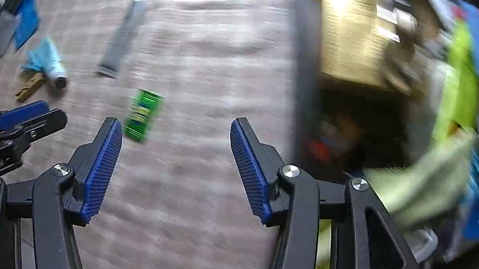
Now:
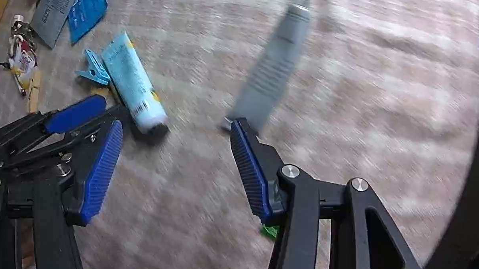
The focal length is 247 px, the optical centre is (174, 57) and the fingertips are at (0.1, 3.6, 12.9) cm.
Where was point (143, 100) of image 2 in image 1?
[53, 66]
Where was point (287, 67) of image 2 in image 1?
[127, 30]
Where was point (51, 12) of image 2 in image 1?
[3, 31]
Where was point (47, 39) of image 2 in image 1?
out of view
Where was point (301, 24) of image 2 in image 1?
[136, 7]
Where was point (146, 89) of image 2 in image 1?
[56, 60]
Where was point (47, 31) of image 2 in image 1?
[0, 45]
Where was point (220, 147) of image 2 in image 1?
[96, 84]
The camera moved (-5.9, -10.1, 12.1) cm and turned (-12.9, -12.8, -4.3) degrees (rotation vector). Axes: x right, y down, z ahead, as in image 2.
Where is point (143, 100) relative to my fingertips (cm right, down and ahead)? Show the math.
In image 1: (53, 66)
Lens distortion: noticeable, but triangulation still works here
Corrected for the turn = (53, 66) rotated by (12.9, 12.8, 4.3) degrees = (116, 4)
Disparity in y = 4 - 100 = -96 px
Pixels from centre = 4 - 57 = -53 px
Depth = (focal length * move down - pixels from centre * move ahead) / disparity = (247 * (-10.1) - (-53) * 12.1) / (-96) = (-2494.7 - (-641.3)) / (-96) = -1853.4 / (-96) = 19.3 cm
Right of the camera = (x - centre x) * depth / focal length = (143 - 174) * 19.3 / 247 = -2.4 cm
Down from the camera = (y - centre y) * depth / focal length = (100 - 57) * 19.3 / 247 = 3.4 cm
Offset = (right, down, depth) - fingertips = (-2.4, 3.4, 19.3) - (0.1, 3.6, 12.9) = (-2.5, -0.2, 6.4) cm
Between the fingers? no
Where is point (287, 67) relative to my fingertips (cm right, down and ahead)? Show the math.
In image 1: (127, 30)
Lens distortion: too large to triangulate
Depth by eye ~ 15.0 cm
Right of the camera ~ 7.5 cm
Down from the camera ~ 0.6 cm
Offset = (right, down, depth) - fingertips = (7.5, 0.6, 15.0) - (0.1, 3.6, 12.9) = (7.4, -3.0, 2.1) cm
Between the fingers? no
